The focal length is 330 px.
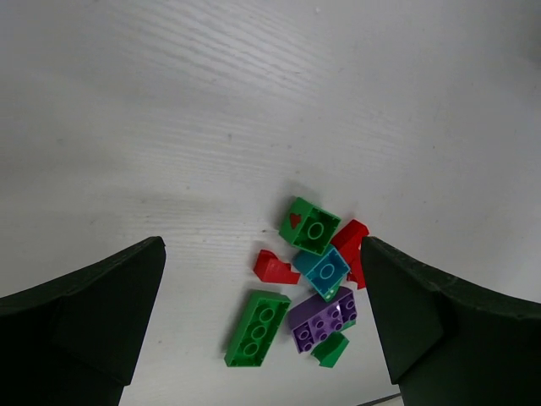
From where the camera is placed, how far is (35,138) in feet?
0.521

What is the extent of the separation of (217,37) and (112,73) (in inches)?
2.31

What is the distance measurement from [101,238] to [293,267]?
0.142 metres

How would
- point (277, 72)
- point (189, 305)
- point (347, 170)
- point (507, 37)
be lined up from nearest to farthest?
point (277, 72) < point (189, 305) < point (347, 170) < point (507, 37)

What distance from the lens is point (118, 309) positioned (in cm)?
10.9

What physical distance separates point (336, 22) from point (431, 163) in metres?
0.158

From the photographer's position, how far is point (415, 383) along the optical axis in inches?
3.69

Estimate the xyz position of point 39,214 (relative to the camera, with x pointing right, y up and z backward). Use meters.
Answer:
(-0.122, -0.003, -0.171)

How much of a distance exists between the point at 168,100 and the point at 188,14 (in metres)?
0.045

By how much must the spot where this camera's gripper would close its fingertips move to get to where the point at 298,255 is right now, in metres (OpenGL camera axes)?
(0.026, -0.021, -0.113)

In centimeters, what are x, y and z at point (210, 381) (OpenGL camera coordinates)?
(-5.1, -14.2, -26.9)

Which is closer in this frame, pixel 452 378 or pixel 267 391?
pixel 452 378

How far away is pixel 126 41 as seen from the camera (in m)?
0.162

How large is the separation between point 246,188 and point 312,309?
0.123 meters

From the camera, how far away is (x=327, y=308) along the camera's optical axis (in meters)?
0.275

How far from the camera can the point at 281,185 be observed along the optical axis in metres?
0.234

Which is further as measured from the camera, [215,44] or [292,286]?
[292,286]

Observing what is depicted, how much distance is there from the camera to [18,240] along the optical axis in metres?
0.171

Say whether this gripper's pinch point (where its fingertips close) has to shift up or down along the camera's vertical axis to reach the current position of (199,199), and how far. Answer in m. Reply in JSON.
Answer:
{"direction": "up", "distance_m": 0.022}

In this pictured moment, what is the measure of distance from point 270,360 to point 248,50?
0.249 m

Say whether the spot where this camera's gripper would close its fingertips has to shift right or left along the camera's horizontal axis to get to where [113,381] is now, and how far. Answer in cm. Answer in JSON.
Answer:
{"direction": "left", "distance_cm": 4.5}

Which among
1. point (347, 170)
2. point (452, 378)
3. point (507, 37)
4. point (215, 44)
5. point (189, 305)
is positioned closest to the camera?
point (452, 378)

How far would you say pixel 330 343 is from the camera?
1.023 feet

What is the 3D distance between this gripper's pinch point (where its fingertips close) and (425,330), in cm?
8.0

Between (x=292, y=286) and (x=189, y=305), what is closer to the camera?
(x=189, y=305)

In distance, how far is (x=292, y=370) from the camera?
0.312 meters

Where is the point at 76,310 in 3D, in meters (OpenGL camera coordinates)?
(-0.052, -0.027, -0.086)
